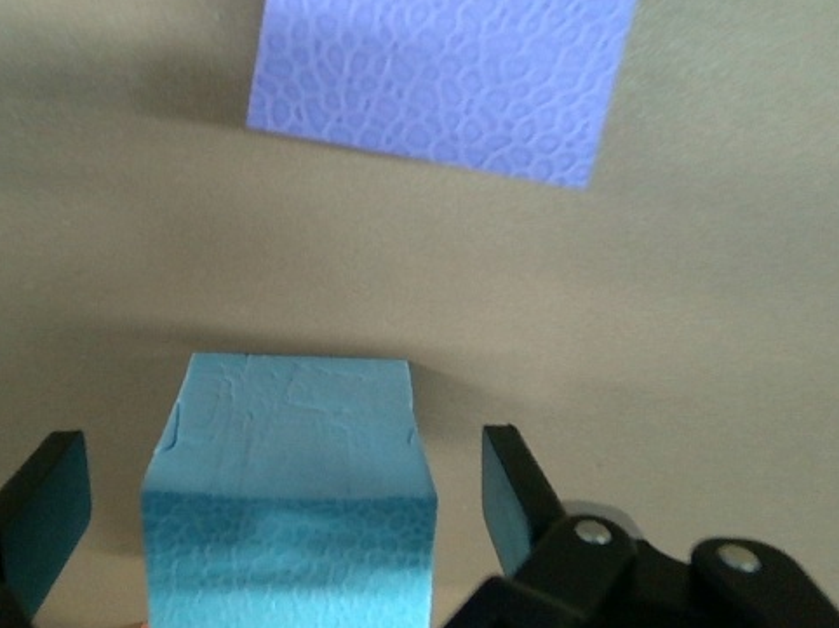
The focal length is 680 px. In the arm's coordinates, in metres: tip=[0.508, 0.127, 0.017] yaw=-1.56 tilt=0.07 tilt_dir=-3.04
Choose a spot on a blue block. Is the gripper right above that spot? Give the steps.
Blue block: at (289, 508)
Where the gripper would land: (288, 461)
Offset right in the picture: about 0.002 m
Offset up in the picture: about 0.010 m (as if seen from straight overhead; perspective puts the point's pixel below the landing spot)
Picture right, in the arm's axes = (cos(yaw), sin(yaw)) = (cos(-1.56), sin(-1.56)) = (0.011, -1.000)
Picture up, in the arm's axes = (-sin(yaw), cos(yaw)) = (1.000, 0.011)
Move = offset right * picture right + offset up * picture up = 0.002 * (0.011, -1.000) + 0.010 * (1.000, 0.011) = (0.010, -0.002) m
New position = tip + move = (0.508, 0.127) + (0.010, -0.002) = (0.518, 0.125) m
Distance to move = sqrt(0.010^2 + (-0.002)^2) = 0.010 m
Lined up (within 0.02 m)? 0.010 < 0.02, so yes
